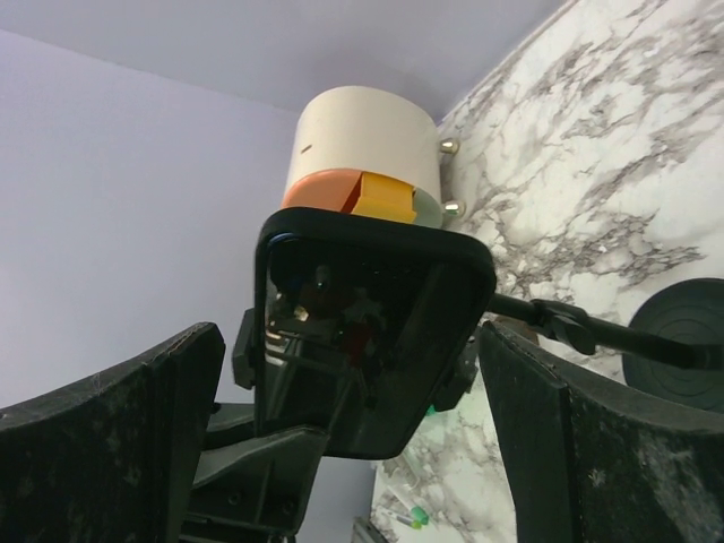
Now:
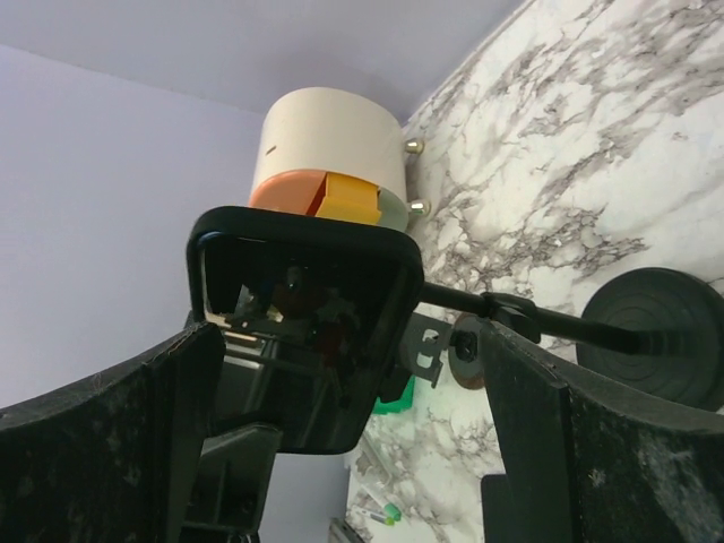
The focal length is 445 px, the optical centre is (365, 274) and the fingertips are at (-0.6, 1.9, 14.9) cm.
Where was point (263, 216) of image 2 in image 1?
[332, 218]
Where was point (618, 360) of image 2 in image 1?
[670, 374]
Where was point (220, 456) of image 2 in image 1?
[265, 457]
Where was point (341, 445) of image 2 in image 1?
[382, 449]
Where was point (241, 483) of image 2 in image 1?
[283, 484]
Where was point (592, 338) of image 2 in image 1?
[641, 350]
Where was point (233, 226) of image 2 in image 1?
[305, 228]
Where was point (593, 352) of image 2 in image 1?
[641, 364]
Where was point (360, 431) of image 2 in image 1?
[407, 437]
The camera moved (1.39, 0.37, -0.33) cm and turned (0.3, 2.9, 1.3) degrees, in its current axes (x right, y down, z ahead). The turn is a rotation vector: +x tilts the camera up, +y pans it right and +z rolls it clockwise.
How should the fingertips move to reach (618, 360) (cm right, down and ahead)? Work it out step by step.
Same point in image 1: (670, 374)
Lens distortion: small
With the camera's turn undone = (670, 374) rotated by (-0.3, -2.9, -1.3) degrees = (640, 367)
Shift in x = 640 − 618 = 22 px
Pixels from centre = 640 − 365 = 275 px
Depth = (focal length × move right − pixels from centre × move ahead) ÷ shift = (445 × 1.39 − 275 × (-0.33)) ÷ 22 = (618.55 − (-90.75)) ÷ 22 = 709.3 ÷ 22 = 32.2 cm
Right of the camera ≈ 18.5 cm
Down from the camera ≈ 6.3 cm
From the fingertips = (right, down, depth) − fingertips = (18.5, 6.3, 32.2) − (-0.6, 1.9, 14.9) = (19.1, 4.4, 17.3) cm
Would the fingertips close on that exact spot? no
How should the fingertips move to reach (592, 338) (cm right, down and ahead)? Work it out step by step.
Same point in image 1: (641, 350)
Lens distortion: small, but the shift is too small to rely on once the turn is undone
Depth ≈ 29.1 cm
Right of the camera ≈ 15.0 cm
Down from the camera ≈ 4.2 cm
From the fingertips = (right, down, depth) − fingertips = (15.0, 4.2, 29.1) − (-0.6, 1.9, 14.9) = (15.6, 2.3, 14.2) cm
Would the fingertips close on that exact spot? no
